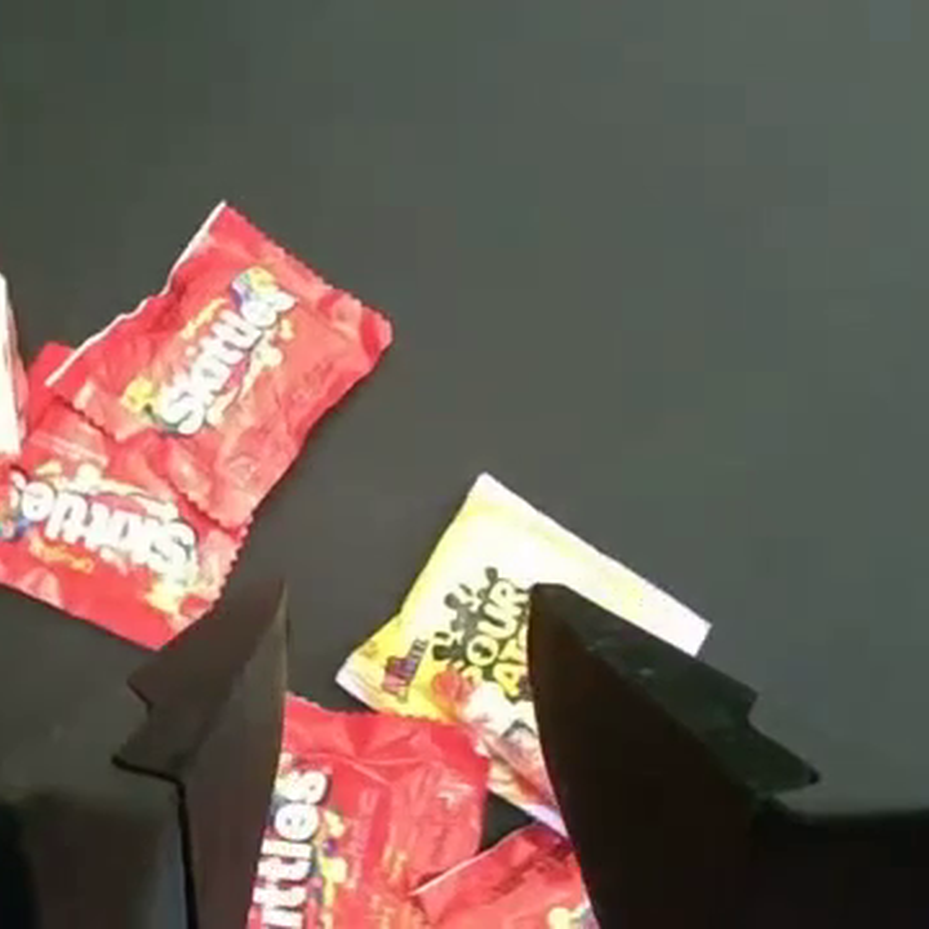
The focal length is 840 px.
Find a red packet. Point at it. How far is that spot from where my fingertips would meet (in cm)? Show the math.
Where the fingertips would meet: pixel (424, 610), depth ≈ 10.9 cm
Red packet: pixel (238, 352), depth ≈ 25.1 cm
Forward = object depth - fingertip depth = 25.1 - 10.9 = 14.2 cm
Right of the fingertips ≈ -4.2 cm
Down from the fingertips ≈ -5.3 cm
Straight-line distance = sqrt(forward^2 + right^2 + down^2) = sqrt(14.2^2 + (-4.2)^2 + (-5.3)^2) = 15.7 cm
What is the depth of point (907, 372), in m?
0.275
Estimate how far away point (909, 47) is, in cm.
31.4
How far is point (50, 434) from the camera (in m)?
0.244
